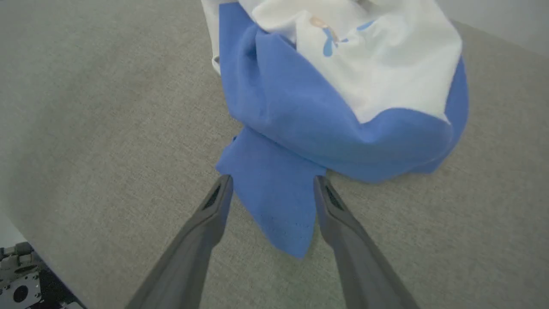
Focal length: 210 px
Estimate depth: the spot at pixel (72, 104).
7.2 inches
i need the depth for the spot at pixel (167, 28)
8.4 inches
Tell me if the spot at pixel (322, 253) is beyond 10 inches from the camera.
no
